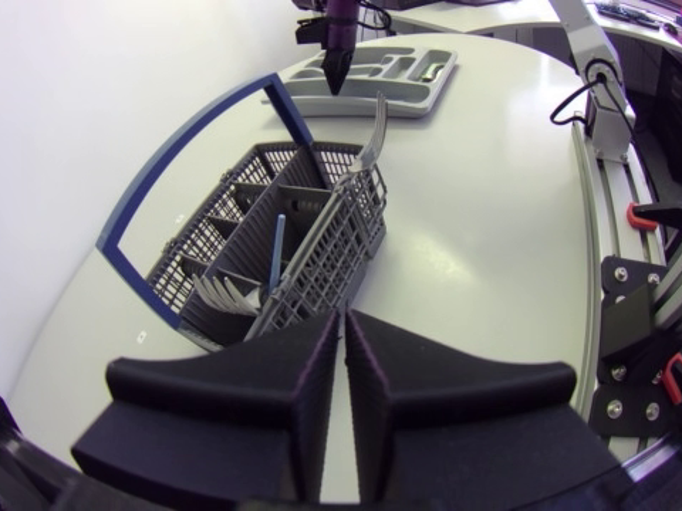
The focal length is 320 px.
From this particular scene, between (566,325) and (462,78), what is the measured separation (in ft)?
1.740

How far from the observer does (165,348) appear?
0.362 meters

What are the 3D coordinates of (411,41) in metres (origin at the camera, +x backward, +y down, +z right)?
(-0.767, -0.613, 0.206)

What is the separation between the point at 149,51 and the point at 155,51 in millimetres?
17

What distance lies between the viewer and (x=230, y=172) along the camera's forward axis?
33.2 centimetres

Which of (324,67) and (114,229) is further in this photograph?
(324,67)

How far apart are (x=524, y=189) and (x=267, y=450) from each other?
408 millimetres

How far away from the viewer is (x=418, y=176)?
1.362ft

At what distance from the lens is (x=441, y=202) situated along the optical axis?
0.377 meters

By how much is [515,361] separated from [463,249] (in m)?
0.134

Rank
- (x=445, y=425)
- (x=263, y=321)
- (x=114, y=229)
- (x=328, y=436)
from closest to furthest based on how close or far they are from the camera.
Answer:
(x=445, y=425)
(x=114, y=229)
(x=263, y=321)
(x=328, y=436)

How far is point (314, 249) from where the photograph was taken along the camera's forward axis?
0.810 feet

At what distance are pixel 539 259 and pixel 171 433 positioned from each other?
1.132 feet

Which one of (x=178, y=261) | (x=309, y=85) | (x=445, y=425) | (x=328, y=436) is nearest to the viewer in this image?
(x=445, y=425)

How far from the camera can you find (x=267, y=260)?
1.008 feet

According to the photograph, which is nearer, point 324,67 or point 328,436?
point 328,436

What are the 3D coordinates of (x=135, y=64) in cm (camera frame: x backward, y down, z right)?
(-57.2, -46.1, -51.2)

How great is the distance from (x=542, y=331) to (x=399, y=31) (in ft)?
4.677

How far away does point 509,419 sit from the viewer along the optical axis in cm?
4.0

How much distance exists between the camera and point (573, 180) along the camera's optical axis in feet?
1.090

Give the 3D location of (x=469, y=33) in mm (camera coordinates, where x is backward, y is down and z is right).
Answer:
(-752, -668, 396)

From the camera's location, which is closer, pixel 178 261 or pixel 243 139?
pixel 178 261

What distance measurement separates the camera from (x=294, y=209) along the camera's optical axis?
312 mm
